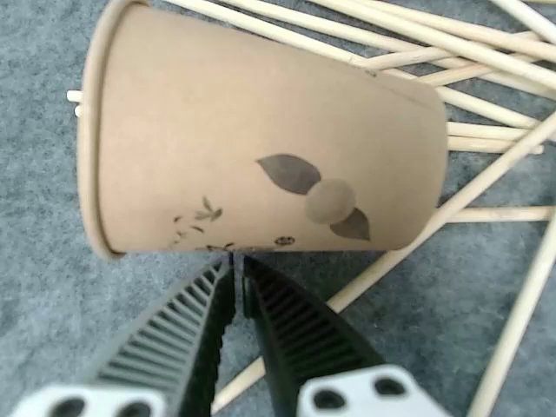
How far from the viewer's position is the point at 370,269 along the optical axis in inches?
5.34

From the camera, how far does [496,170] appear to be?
14.0cm

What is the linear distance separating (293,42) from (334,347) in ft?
0.379

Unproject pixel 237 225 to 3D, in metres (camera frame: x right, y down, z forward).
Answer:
(-0.008, 0.005, 0.095)

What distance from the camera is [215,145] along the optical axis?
86 mm

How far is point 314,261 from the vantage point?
0.459ft

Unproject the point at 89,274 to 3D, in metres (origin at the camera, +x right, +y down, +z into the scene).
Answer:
(-0.063, 0.024, 0.137)

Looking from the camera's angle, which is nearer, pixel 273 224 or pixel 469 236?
pixel 273 224

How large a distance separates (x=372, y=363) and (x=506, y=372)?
3.35 inches

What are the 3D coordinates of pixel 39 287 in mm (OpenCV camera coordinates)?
(-79, 28, 136)

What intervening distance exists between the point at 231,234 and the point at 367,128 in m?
0.042

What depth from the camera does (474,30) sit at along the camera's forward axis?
14.6cm

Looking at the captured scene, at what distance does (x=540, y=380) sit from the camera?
13.6 cm

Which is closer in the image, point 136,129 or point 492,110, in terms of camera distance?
point 136,129

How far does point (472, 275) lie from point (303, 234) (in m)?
0.074

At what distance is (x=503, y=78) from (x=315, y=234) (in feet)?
0.345

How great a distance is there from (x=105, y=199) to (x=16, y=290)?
7.8cm

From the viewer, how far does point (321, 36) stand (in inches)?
6.20

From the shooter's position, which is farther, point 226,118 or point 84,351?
point 84,351

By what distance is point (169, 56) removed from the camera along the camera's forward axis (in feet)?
0.282

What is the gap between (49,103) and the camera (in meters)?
0.144
